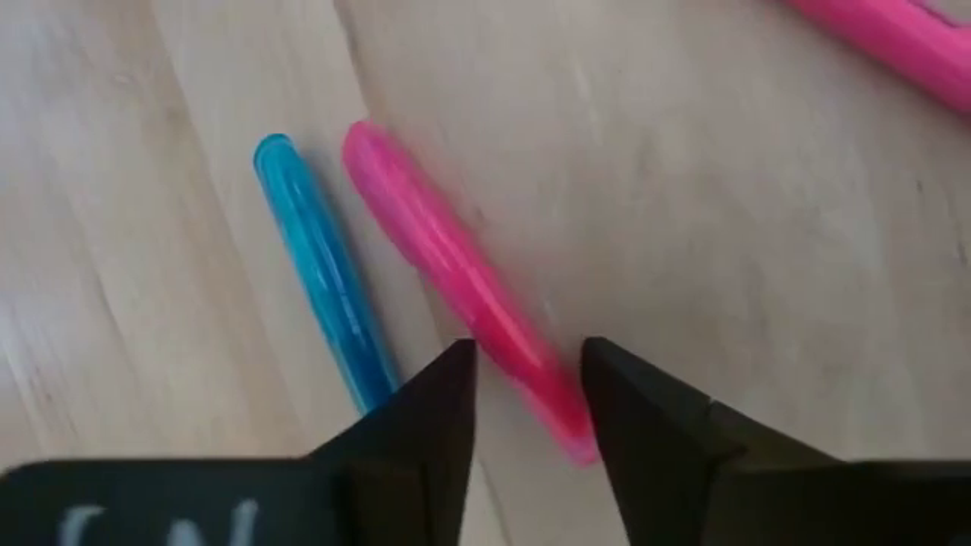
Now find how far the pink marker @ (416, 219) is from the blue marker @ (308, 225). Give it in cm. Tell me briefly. About 2.5 centimeters, straight-line.
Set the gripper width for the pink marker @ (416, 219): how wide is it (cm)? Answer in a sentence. I'd put it at 1.1 centimeters.
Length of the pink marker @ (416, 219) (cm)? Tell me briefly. Around 8.5 centimeters, longest side.
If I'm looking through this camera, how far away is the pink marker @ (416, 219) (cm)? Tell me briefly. Depth: 9.7 centimeters.
